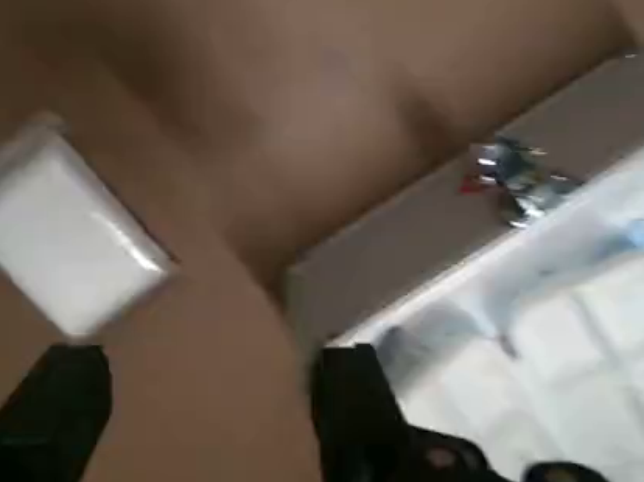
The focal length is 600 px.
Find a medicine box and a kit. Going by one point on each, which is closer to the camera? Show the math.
Medicine box: pixel (61, 238), depth ≈ 33.4 cm
Kit: pixel (557, 313), depth ≈ 27.3 cm
Compare the depths: 27.3 < 33.4
Closer to the camera: kit
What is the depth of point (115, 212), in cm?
34.2
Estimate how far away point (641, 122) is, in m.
0.25
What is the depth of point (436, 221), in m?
0.29
